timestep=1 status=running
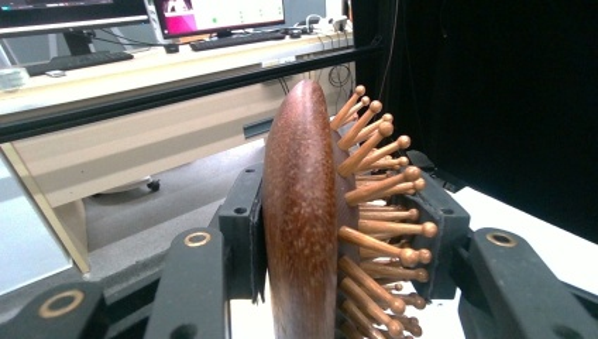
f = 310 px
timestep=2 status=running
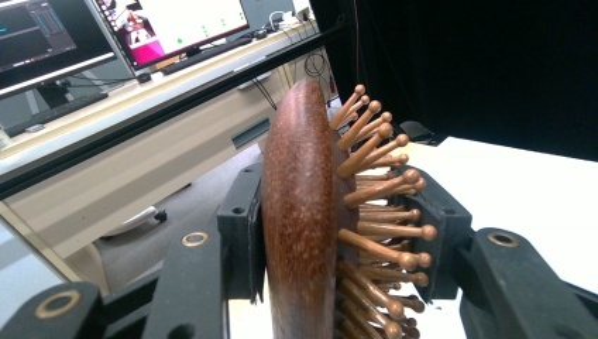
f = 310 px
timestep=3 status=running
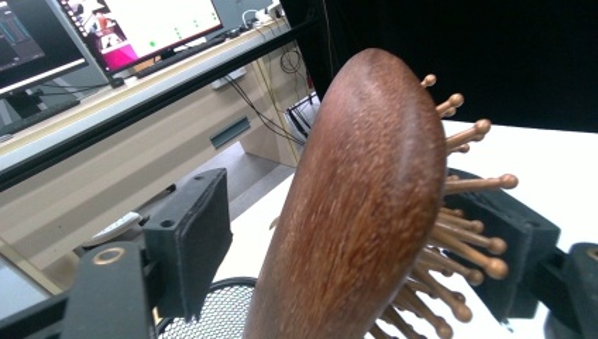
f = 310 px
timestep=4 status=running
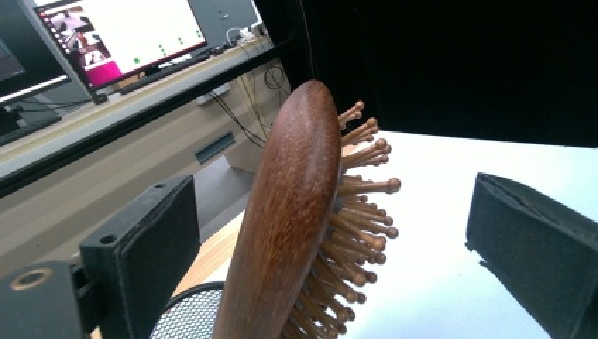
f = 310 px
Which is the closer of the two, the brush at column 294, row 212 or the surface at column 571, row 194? brush at column 294, row 212
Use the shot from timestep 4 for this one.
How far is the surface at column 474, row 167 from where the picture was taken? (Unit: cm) 35.7
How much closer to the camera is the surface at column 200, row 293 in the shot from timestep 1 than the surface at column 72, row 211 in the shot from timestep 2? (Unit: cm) 103.2
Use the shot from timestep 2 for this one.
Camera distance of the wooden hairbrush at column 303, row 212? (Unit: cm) 6.6
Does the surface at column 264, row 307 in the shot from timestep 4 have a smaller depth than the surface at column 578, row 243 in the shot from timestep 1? yes
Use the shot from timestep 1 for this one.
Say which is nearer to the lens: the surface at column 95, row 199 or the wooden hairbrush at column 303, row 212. wooden hairbrush at column 303, row 212
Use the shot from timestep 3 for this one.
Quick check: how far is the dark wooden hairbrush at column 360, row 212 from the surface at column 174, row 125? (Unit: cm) 133.3
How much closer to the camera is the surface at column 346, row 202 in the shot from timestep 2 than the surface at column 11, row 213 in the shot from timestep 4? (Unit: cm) 91.5
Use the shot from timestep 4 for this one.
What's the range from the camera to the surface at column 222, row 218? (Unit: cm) 161.5
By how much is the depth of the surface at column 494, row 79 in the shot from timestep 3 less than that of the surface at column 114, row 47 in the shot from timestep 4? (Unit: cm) 28.3
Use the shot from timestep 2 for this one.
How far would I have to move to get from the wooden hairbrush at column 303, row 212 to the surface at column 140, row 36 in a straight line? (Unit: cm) 158.1
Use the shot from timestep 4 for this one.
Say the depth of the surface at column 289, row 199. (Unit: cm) 6.6
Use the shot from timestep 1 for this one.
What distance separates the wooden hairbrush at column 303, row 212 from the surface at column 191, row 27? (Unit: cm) 157.4
